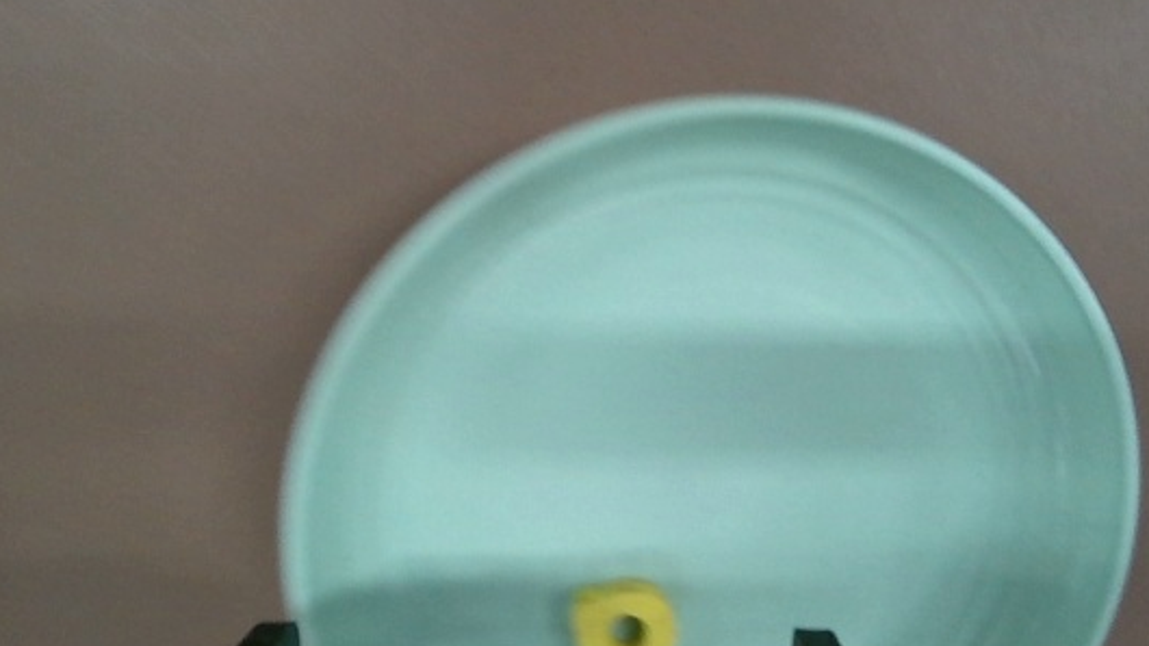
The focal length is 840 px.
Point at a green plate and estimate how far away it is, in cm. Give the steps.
Pixel: (755, 356)
Endpoints: (287, 479), (1137, 479)
Apparent span = 1137 - 287 = 850 px
Physical span ≈ 19.7 cm
Distance = focal length × physical span / apparent span = 840 × 19.7 / 850 = 19.5 cm
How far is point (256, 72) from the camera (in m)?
0.187
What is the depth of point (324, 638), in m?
0.188
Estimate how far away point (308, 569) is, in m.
0.185
